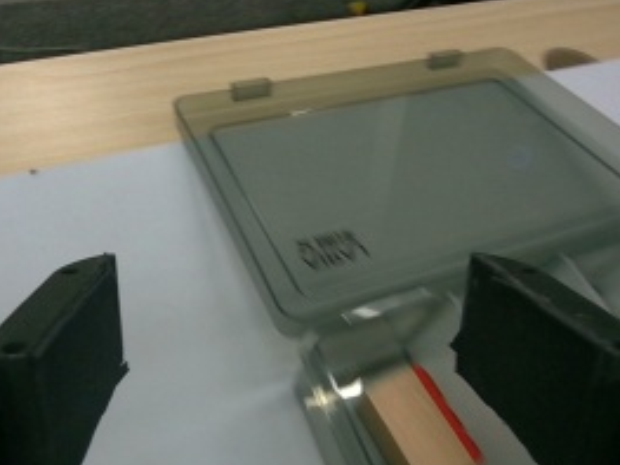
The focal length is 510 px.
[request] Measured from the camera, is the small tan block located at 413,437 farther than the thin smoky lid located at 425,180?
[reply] No
